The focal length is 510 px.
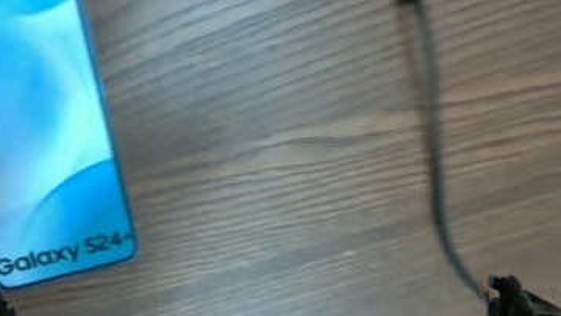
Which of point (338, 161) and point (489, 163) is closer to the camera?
point (338, 161)

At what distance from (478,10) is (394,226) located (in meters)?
0.144

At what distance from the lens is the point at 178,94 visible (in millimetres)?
274

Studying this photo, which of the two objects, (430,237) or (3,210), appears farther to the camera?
(430,237)

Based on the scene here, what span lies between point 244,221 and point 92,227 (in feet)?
0.279

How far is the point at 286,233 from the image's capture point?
1.013 ft

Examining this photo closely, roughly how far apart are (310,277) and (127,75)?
0.163 meters

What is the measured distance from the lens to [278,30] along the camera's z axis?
28.2 cm

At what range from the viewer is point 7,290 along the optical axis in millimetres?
265

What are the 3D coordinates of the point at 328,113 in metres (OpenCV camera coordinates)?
(0.028, -0.027, 0.301)

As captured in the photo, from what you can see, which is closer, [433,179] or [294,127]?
[294,127]

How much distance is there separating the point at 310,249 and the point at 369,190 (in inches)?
2.03

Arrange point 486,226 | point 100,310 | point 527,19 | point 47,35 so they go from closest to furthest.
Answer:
point 47,35
point 100,310
point 527,19
point 486,226

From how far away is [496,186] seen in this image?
13.62 inches

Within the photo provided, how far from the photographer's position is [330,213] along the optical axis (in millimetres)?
315

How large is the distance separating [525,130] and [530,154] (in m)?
0.017

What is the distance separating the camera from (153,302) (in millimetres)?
294

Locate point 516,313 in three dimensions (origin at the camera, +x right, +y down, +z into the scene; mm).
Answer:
(40, 26, 90)

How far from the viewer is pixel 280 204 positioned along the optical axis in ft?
0.997

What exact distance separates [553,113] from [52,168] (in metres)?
0.316

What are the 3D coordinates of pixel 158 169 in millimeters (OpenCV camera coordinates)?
(-68, 6, 279)

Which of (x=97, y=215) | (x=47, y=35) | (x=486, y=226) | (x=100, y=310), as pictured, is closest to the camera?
(x=47, y=35)

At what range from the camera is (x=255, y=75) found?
28.4cm
